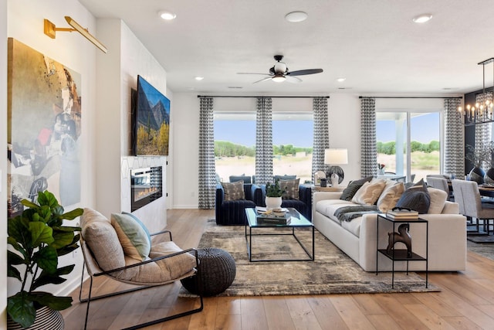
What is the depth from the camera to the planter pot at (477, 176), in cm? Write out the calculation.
Opposite edges: (478, 166), (478, 184)
Physical size parallel to the image plane: about 29.9 cm
Apparent size = 184 - 166 = 18 px
Focal length: about 330 px
Depth = focal length * physical size / apparent size = 330 * 29.9 / 18 = 548.2 cm
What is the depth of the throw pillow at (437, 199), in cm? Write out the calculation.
Opposite edges: (436, 188), (436, 214)
Physical size parallel to the image plane: about 28.1 cm
Apparent size = 214 - 188 = 26 px
Depth = focal length * physical size / apparent size = 330 * 28.1 / 26 = 356.7 cm
